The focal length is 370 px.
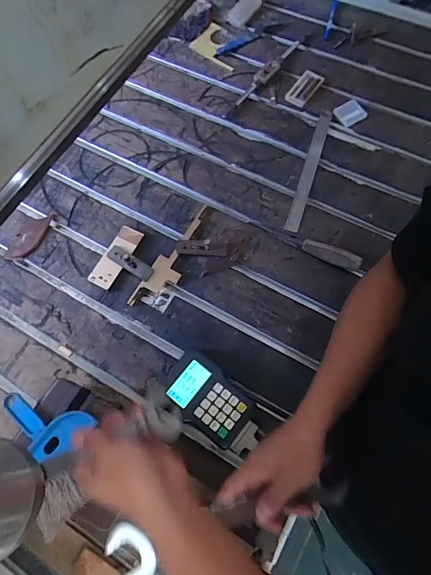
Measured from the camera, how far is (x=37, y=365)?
670 millimetres

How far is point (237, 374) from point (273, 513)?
0.27 m

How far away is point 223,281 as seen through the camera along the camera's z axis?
2.310ft

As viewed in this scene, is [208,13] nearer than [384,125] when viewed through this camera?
No

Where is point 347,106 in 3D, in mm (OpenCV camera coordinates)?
(296, -406, 840)

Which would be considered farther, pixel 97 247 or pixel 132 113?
pixel 132 113

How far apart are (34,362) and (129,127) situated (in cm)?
54.6

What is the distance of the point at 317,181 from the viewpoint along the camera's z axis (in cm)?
78.0

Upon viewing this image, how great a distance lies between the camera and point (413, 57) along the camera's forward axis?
0.89m

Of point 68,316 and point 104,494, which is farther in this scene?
point 68,316

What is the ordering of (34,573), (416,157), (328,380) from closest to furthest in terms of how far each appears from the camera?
1. (328,380)
2. (34,573)
3. (416,157)

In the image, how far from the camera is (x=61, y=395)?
54.8 centimetres

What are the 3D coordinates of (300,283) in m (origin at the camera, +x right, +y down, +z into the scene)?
(0.158, -0.007, 0.700)

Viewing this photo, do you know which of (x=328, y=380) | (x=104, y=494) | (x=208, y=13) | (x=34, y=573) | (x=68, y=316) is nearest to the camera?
(x=104, y=494)

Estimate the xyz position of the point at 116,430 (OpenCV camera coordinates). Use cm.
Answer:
(-9.2, 13.2, 34.8)

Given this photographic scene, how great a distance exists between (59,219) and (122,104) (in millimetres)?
314

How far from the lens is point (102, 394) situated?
636 millimetres

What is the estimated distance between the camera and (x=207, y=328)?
681 mm

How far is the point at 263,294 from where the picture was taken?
69.7 cm

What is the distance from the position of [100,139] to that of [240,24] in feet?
1.57

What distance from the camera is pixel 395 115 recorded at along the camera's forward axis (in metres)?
0.83

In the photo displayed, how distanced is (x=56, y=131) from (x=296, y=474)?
451 mm

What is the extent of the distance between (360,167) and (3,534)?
2.685ft
